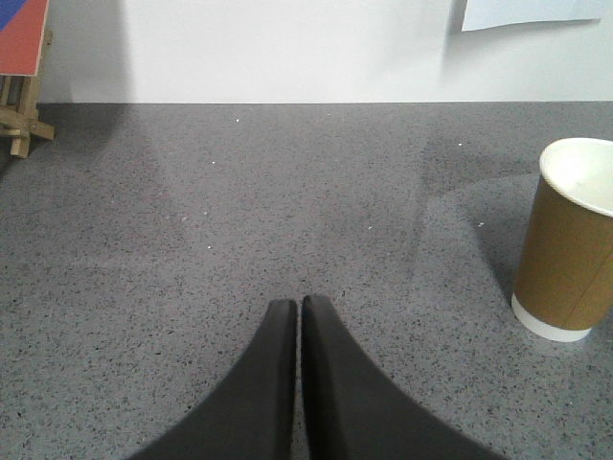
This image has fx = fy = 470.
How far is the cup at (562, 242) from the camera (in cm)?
34.8
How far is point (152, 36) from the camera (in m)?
0.632
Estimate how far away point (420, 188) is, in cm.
51.3
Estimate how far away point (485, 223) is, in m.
0.464
